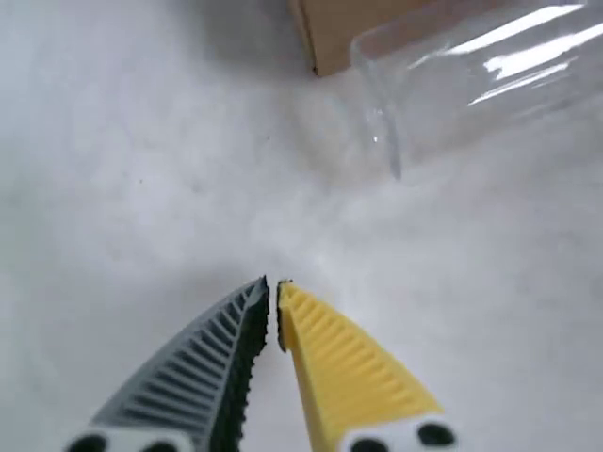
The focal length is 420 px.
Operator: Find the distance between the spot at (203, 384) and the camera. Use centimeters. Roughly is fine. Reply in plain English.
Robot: About 9 cm from the camera.
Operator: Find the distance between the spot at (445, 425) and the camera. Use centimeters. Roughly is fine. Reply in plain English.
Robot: About 8 cm from the camera.
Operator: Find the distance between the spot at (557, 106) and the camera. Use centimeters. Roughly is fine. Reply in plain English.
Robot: About 14 cm from the camera.
